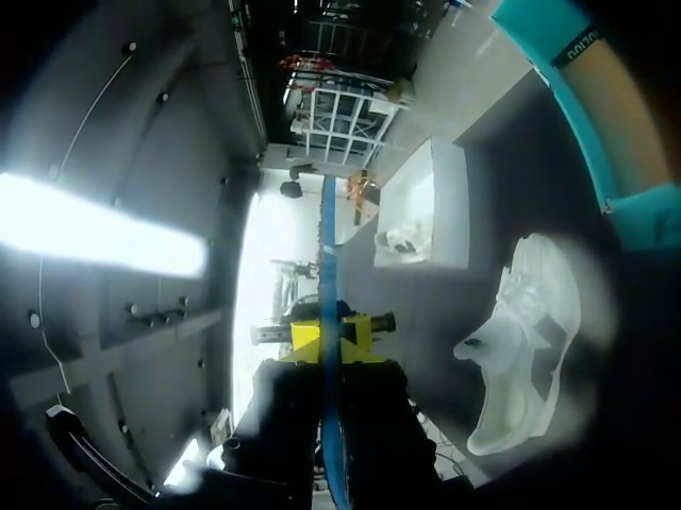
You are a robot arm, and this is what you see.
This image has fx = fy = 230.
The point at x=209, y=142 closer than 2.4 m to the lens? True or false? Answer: False
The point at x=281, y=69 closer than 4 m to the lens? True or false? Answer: True
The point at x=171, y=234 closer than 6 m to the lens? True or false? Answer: True
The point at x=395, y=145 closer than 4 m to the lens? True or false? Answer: True
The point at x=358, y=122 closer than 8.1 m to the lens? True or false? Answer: True
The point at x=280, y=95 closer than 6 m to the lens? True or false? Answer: True
